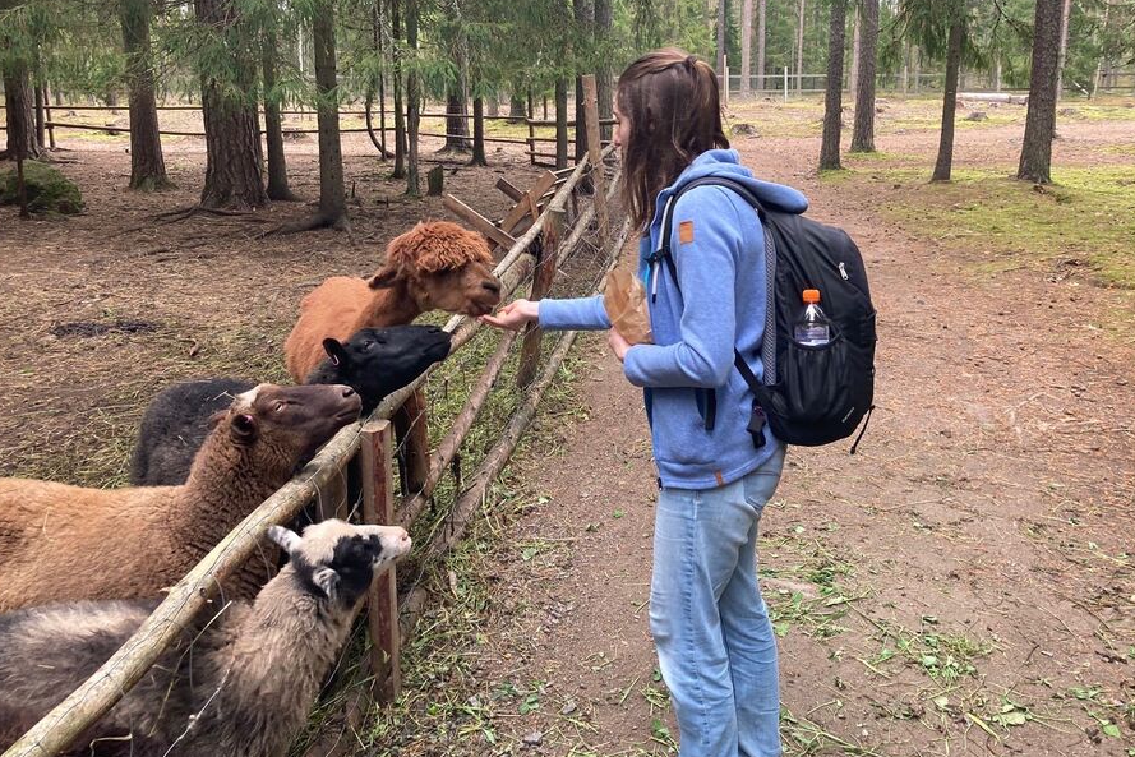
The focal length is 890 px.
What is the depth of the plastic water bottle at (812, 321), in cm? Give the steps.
Endpoints: (812, 288), (812, 347)
Physical size ~ 15.5 cm
Apparent size = 347 - 288 = 59 px
Depth = focal length * physical size / apparent size = 890 * 15.5 / 59 = 233.8 cm
